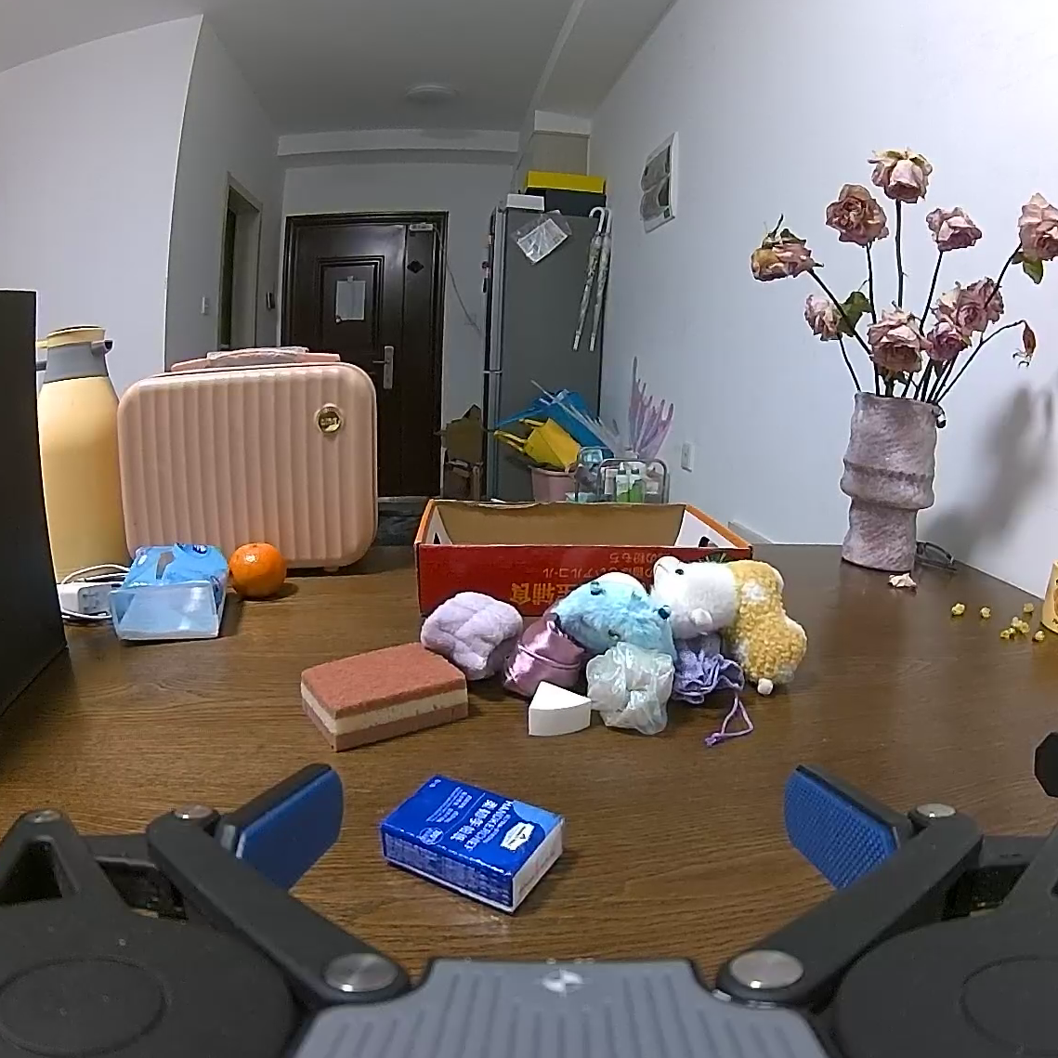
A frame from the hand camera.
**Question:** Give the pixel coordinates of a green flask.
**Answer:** I can't find the green flask in this picture.

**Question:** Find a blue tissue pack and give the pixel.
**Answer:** x=475, y=840

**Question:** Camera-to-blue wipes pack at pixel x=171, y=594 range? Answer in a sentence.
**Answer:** The distance from the camera to the blue wipes pack at pixel x=171, y=594 is 54.2 centimetres.

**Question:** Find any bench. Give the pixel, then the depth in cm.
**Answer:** I can't find the bench in this picture.

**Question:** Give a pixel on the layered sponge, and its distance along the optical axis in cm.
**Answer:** x=385, y=696, 42.6 centimetres

